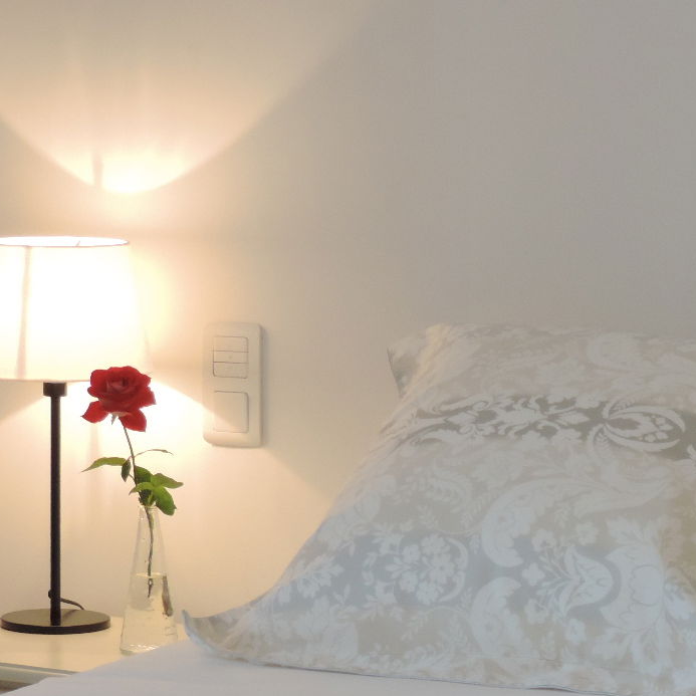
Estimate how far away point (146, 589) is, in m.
3.98
